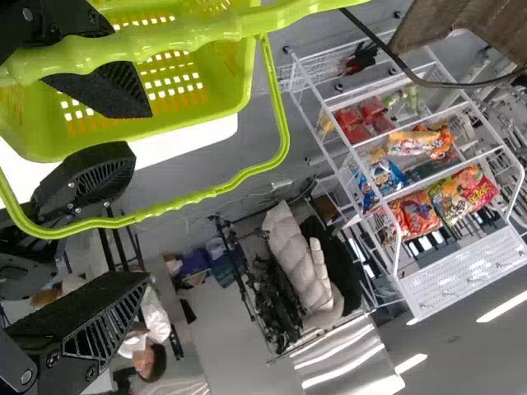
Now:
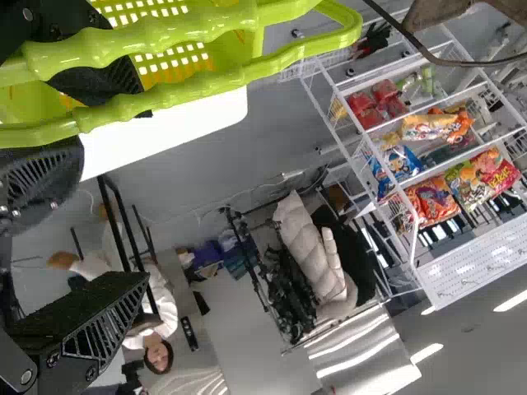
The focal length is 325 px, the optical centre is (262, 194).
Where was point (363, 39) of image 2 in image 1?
[351, 57]
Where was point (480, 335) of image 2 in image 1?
[463, 346]
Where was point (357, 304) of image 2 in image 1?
[343, 314]
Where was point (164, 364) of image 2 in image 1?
[148, 373]
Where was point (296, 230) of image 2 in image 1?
[285, 240]
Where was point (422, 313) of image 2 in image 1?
[407, 323]
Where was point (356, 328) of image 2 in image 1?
[342, 338]
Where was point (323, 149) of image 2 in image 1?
[312, 160]
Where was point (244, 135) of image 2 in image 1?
[235, 145]
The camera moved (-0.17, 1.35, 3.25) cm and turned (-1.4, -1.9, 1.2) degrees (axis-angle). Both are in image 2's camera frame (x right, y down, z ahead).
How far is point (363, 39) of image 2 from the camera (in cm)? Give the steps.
In image 1: (351, 57)
Lens distortion: small
Corrected for the turn = (351, 57) rotated by (1.4, 1.9, -1.2) degrees = (361, 44)
Disparity in y = 44 − 39 = 5 px, too small to triangulate
Depth ≈ 168.0 cm
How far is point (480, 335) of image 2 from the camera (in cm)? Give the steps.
In image 1: (463, 346)
Lens distortion: small
Corrected for the turn = (463, 346) rotated by (1.4, 1.9, -1.2) degrees = (479, 335)
Disparity in x = 479 − 480 = -1 px, too small to triangulate
Depth ≈ 460.8 cm
